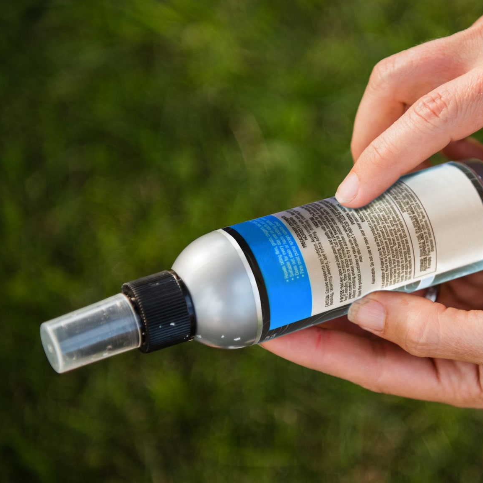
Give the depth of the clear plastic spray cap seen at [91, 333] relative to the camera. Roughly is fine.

39 cm.

